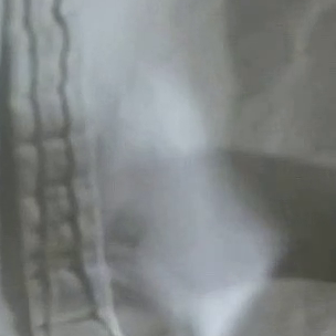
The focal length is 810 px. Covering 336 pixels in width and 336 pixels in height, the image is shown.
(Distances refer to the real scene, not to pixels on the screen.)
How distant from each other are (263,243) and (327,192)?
0.015 metres

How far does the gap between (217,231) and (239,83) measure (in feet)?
0.084

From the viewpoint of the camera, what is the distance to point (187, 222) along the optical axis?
14.0 centimetres

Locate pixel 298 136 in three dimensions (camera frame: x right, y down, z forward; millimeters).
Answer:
(22, -6, 149)

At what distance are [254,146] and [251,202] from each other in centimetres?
1.0

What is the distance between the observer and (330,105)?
0.149 m

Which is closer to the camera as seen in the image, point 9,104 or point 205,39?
point 9,104

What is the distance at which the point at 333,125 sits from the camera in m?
0.150

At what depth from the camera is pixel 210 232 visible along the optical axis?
0.144 meters

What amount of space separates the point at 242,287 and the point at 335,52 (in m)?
0.045

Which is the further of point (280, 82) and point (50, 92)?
point (280, 82)

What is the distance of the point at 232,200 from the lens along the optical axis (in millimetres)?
146

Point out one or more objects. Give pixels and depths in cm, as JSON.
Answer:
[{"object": "white cloth", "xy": [170, 9], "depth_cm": 13.5}]

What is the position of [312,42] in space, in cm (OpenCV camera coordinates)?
(2.4, -2.2, 14.6)

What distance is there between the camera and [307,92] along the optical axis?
14.8 cm

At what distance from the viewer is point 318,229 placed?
0.158 m

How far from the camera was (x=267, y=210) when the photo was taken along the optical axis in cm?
15.1
